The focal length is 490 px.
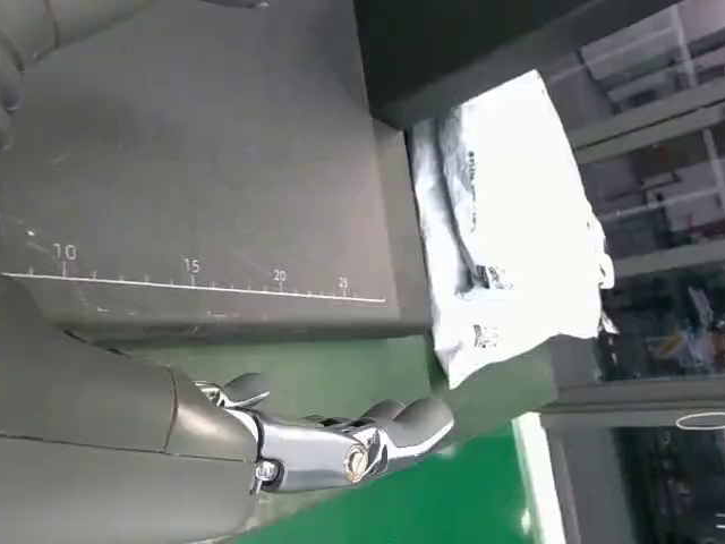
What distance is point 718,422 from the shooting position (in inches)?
77.14

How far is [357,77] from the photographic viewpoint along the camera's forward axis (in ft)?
1.118

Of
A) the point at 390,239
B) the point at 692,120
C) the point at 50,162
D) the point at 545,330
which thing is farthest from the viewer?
the point at 692,120

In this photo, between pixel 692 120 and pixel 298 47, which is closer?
pixel 298 47

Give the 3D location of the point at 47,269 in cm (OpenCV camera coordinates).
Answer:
(-10.2, -0.1, 15.0)

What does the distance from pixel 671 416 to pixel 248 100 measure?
233.8 centimetres

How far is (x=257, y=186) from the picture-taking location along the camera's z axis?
236 mm

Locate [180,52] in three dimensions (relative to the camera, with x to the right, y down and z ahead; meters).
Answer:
(-0.081, -0.098, 0.212)

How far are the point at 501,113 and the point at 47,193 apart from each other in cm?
37.5

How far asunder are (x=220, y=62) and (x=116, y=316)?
13.6cm

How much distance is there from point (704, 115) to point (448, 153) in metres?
2.280

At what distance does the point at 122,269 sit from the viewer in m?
0.171

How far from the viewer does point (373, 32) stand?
0.346 metres

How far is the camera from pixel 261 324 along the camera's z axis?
222 mm

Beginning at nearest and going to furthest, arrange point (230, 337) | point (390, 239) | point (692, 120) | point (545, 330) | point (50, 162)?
point (50, 162)
point (230, 337)
point (390, 239)
point (545, 330)
point (692, 120)

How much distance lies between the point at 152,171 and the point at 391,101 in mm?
194

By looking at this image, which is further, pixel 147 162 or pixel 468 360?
pixel 468 360

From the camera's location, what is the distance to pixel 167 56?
8.09 inches

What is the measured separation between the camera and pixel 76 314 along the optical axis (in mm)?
155

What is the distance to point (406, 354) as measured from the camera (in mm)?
381

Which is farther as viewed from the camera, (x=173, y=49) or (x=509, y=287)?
(x=509, y=287)

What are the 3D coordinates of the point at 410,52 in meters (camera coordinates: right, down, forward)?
(0.031, -0.144, 0.325)

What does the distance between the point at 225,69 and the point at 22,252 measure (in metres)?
0.135
